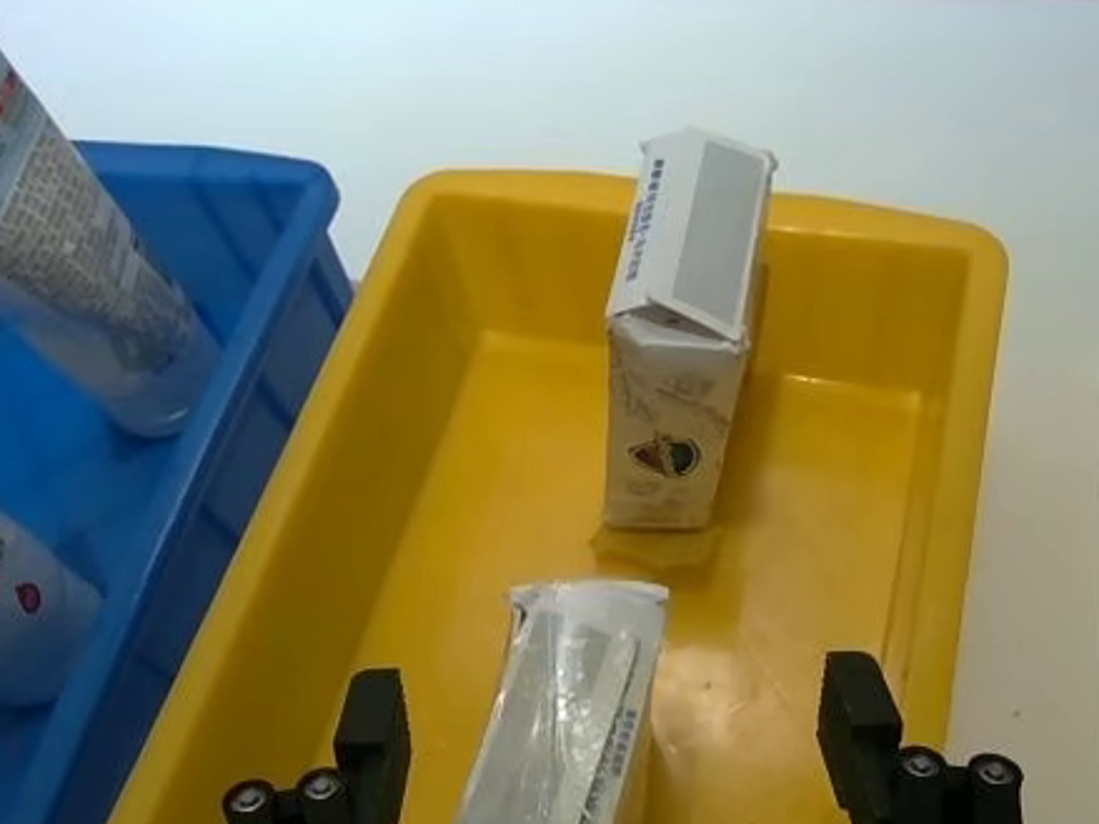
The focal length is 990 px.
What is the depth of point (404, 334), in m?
0.31
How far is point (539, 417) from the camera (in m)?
0.34
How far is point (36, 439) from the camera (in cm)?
37.2
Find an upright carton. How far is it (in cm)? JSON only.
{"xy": [677, 366], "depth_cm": 23.1}
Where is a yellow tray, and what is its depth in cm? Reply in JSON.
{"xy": [947, 442], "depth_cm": 24.3}
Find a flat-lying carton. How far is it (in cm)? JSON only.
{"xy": [552, 752], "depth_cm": 18.6}
